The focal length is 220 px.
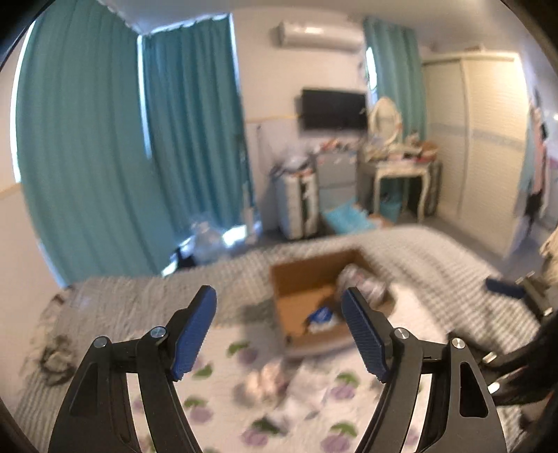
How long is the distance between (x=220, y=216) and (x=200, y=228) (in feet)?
2.197

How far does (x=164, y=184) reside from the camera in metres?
1.867

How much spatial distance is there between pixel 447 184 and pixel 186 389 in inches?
112.50

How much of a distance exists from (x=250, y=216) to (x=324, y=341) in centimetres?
185.3

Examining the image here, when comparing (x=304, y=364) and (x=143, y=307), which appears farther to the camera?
(x=143, y=307)

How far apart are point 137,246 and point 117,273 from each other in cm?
32.8

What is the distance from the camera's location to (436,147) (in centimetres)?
176.3

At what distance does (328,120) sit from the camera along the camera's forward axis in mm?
1839

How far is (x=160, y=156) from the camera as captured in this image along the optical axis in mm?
1749

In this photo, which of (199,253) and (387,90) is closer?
(199,253)

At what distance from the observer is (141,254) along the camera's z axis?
4.387 feet

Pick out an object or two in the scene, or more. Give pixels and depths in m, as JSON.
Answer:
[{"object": "box", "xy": [303, 296], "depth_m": 0.515}]

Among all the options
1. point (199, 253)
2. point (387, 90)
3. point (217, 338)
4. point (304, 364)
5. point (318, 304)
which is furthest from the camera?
point (387, 90)

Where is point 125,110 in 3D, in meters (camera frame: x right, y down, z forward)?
(-1.164, -0.952, 1.133)

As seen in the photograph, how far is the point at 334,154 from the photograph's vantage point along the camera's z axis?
1706 mm

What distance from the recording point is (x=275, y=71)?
1.606 meters

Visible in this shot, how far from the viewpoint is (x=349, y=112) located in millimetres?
1818

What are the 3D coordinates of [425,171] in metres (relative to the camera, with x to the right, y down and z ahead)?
(1.576, -0.665, 1.811)
